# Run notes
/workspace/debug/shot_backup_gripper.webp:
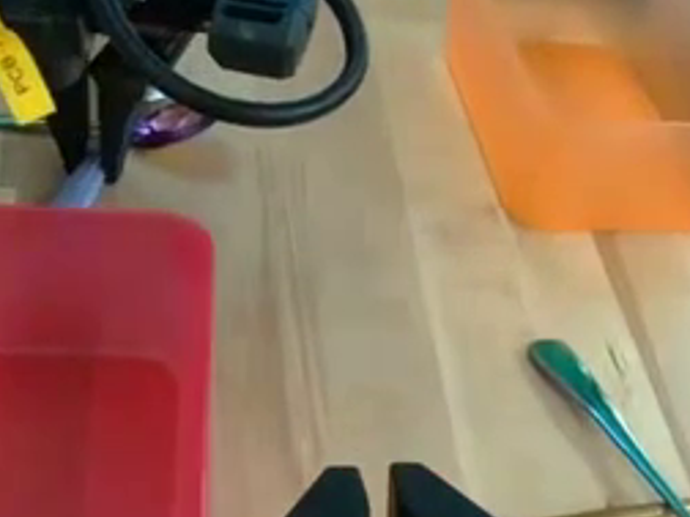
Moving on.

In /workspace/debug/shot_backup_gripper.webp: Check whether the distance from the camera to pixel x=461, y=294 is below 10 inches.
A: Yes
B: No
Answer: B
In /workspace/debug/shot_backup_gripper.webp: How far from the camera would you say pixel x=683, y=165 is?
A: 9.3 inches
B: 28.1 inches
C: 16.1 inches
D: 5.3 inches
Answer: C
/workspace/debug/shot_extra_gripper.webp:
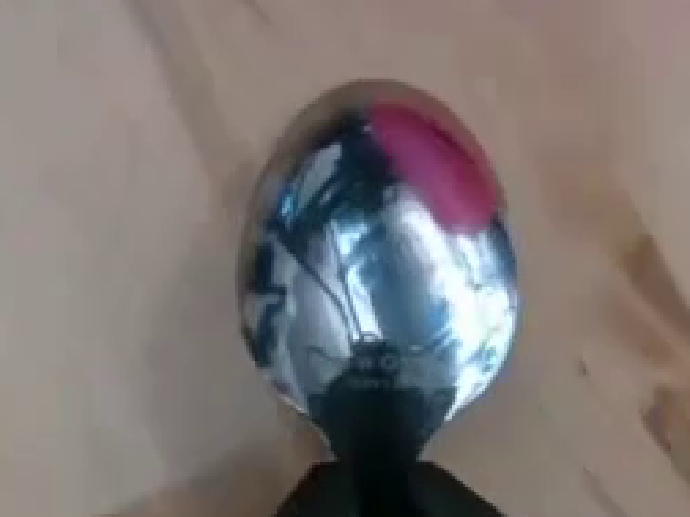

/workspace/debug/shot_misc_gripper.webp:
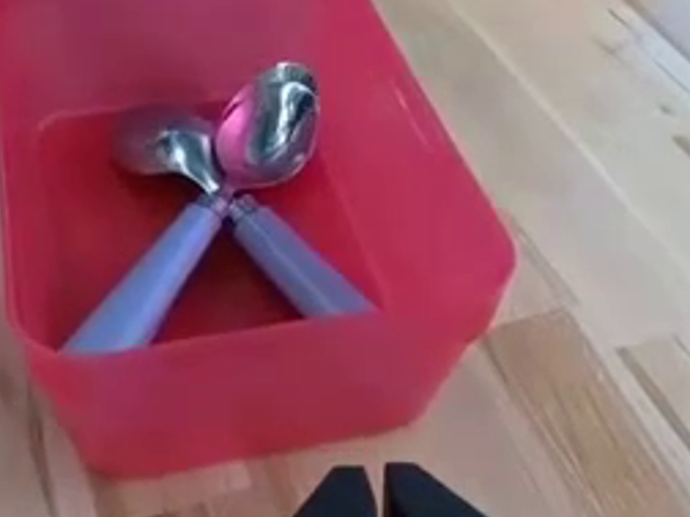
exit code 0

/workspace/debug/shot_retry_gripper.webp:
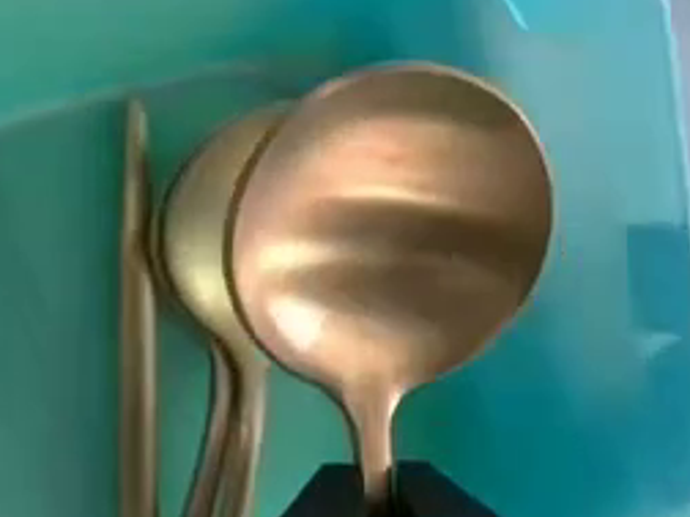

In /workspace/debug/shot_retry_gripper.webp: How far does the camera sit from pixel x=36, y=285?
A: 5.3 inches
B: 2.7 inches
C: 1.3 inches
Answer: A
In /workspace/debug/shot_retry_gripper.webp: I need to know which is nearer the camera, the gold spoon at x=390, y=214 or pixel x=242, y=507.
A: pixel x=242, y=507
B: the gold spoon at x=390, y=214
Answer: B
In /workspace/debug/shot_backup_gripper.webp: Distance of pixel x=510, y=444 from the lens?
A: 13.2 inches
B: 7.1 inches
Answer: A
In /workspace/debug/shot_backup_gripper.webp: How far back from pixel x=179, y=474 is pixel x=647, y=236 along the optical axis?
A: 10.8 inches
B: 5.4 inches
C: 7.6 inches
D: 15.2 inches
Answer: B
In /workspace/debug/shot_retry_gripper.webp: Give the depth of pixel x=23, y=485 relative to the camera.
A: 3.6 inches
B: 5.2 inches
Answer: B
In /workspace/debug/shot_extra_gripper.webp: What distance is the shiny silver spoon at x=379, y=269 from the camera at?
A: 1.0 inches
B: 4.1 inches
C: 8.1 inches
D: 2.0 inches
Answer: B
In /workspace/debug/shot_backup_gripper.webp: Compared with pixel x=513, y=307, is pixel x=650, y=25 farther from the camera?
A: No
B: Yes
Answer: B
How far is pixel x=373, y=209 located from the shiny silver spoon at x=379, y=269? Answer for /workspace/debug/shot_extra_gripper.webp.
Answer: 0.3 inches
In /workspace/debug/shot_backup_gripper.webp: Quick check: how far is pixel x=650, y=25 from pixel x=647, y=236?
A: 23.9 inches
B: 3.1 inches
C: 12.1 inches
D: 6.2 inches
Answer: D
